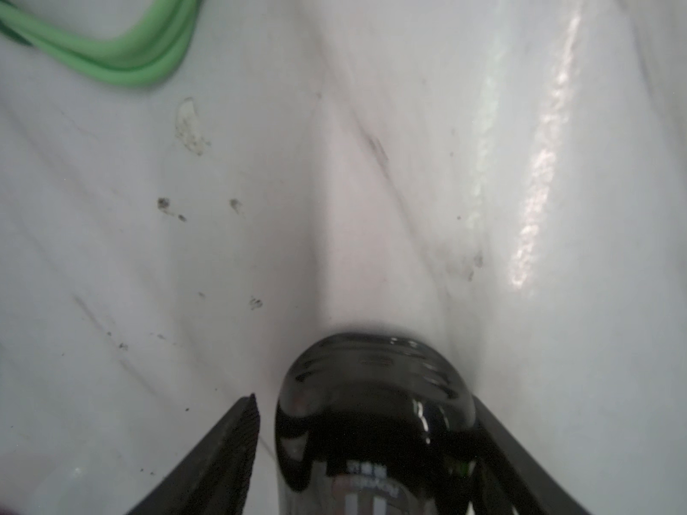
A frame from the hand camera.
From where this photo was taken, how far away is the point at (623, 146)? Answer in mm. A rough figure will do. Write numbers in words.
Sixty-four millimetres
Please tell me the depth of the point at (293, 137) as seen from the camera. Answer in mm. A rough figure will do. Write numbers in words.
Seventy-eight millimetres
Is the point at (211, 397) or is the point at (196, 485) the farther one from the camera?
The point at (211, 397)
